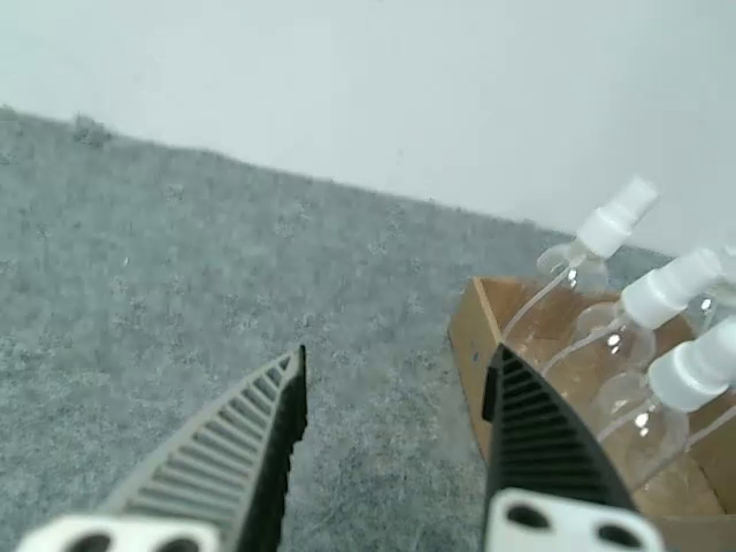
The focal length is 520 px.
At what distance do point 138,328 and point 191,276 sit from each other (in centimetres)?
4.6

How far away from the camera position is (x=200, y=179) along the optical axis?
15.19 inches

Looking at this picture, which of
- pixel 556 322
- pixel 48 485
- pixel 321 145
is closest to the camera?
pixel 48 485

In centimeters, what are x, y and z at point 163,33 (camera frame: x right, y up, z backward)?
(-16.0, 19.5, -41.2)

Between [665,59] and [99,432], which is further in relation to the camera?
[665,59]

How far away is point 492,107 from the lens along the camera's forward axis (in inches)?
17.17

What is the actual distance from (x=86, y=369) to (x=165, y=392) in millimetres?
42

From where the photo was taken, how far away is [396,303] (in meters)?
0.326

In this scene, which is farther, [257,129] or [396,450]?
[257,129]

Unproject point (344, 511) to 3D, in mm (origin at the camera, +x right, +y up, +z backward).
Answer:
(-10, -102, -232)

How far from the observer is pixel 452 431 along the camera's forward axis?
10.60 inches

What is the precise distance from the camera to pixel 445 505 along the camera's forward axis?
0.798 ft

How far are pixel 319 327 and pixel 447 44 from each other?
252 millimetres

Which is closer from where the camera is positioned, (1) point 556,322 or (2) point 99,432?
(2) point 99,432

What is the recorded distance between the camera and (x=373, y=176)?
0.485 meters

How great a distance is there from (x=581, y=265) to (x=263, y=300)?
19.5 cm

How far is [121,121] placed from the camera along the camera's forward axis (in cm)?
45.2

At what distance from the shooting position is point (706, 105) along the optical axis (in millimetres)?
418

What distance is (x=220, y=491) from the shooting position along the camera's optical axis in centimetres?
8.4

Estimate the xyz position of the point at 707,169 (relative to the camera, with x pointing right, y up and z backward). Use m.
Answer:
(0.300, 0.098, -0.458)

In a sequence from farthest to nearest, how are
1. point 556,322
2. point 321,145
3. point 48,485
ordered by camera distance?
1. point 321,145
2. point 556,322
3. point 48,485

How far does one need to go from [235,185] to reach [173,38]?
5.40 inches

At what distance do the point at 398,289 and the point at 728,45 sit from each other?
1.017ft
